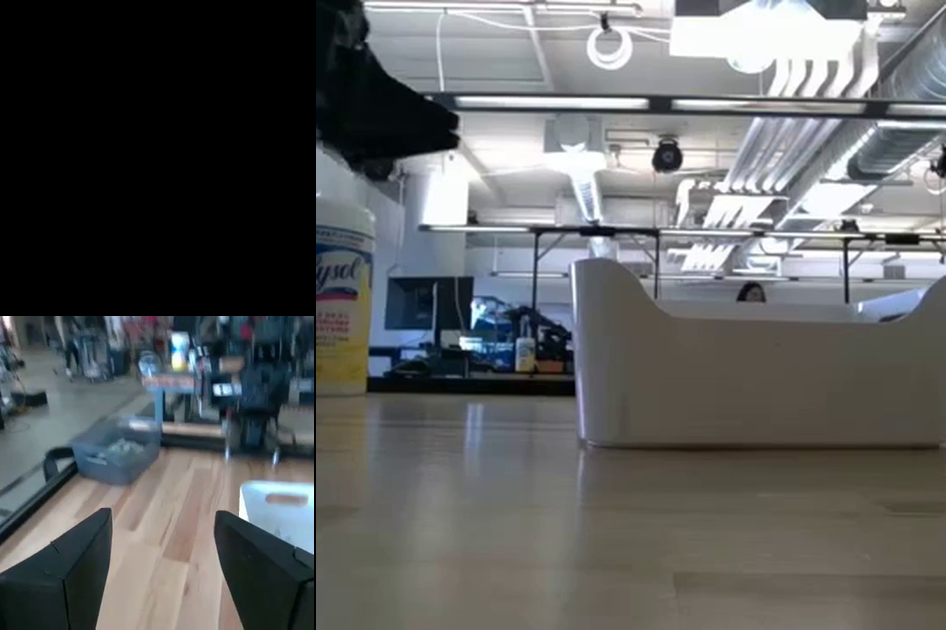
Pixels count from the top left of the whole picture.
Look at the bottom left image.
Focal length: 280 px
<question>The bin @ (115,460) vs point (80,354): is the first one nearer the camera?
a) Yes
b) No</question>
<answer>a) Yes</answer>
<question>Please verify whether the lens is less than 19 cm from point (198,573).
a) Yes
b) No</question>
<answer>b) No</answer>
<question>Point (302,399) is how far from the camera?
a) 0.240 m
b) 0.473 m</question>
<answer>b) 0.473 m</answer>
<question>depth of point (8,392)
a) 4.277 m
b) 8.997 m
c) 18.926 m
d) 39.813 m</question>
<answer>a) 4.277 m</answer>
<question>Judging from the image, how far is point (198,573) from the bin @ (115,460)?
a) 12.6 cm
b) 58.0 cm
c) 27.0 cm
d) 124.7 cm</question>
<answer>c) 27.0 cm</answer>
